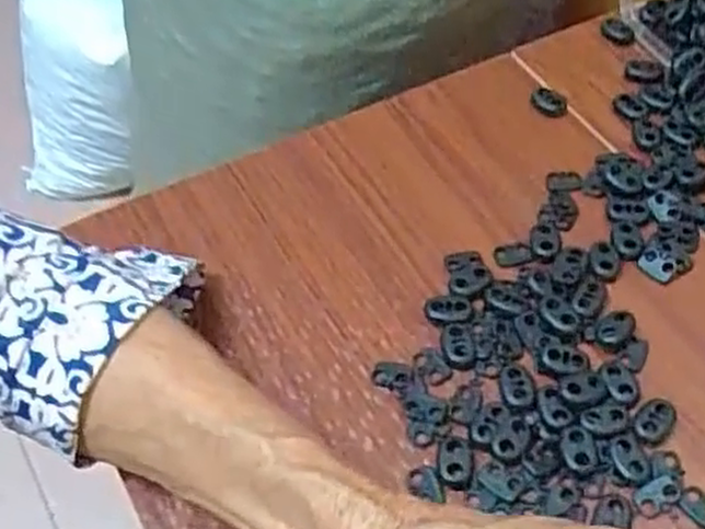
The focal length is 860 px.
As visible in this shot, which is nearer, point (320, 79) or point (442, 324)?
point (442, 324)

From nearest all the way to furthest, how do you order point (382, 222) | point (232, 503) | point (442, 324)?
point (232, 503) → point (442, 324) → point (382, 222)

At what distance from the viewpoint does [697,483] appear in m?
0.334

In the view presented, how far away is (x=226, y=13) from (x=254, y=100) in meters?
0.092

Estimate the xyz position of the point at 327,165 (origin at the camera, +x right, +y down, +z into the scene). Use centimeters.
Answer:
(-1.1, -5.2, 46.7)

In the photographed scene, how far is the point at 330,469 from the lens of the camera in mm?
291

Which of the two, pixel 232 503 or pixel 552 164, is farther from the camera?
pixel 552 164

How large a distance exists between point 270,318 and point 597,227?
0.169 meters

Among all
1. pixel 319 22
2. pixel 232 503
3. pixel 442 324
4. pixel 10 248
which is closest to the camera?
pixel 232 503

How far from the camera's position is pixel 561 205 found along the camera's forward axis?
1.443 ft

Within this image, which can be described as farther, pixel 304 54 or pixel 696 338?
pixel 304 54

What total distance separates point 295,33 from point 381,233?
0.341 m

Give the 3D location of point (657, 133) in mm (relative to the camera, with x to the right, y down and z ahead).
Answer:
(175, -75, 478)

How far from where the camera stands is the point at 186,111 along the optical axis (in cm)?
93.0

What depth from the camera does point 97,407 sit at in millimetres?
324

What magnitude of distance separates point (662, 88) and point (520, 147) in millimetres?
101

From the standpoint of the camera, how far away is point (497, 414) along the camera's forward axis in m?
0.356

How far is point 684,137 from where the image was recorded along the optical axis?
0.472m

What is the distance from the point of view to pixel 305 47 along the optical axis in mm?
726

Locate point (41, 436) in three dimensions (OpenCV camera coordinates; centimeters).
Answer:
(-11.5, 6.5, 33.8)

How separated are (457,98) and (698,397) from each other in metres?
0.229

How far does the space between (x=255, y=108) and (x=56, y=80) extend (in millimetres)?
436

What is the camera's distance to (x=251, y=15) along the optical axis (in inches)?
28.57
